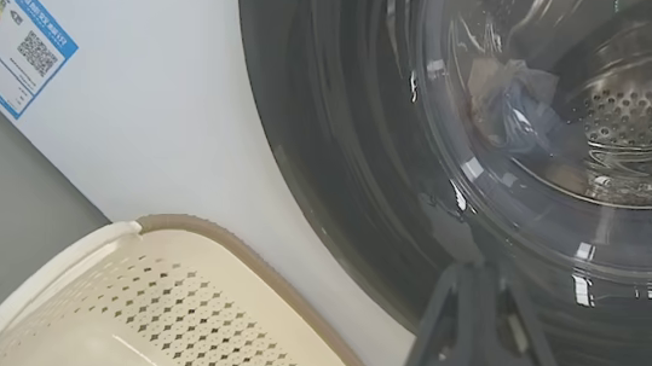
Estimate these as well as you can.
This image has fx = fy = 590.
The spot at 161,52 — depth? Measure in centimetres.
48.9 cm
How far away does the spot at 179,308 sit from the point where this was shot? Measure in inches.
21.1 in
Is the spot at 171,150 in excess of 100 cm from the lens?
No
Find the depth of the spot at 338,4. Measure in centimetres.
38.0 cm
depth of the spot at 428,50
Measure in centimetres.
40.8 cm
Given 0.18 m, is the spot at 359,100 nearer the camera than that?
No
